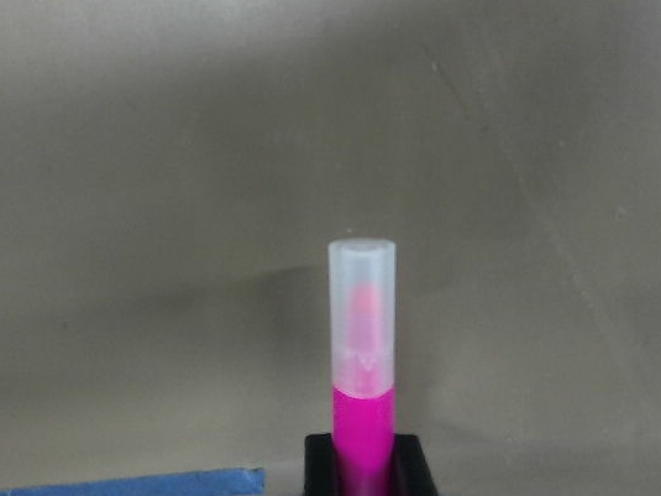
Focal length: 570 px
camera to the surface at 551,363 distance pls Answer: The camera is 16.4cm from the surface at 551,363.
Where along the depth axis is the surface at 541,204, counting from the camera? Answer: Maybe 15.6cm.
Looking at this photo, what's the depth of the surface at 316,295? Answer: Approximately 16.9cm.
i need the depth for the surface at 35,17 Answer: Close to 16.3cm.
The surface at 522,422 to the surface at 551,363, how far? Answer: Straight line: 2.0cm.
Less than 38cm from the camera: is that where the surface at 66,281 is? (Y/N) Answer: Y.
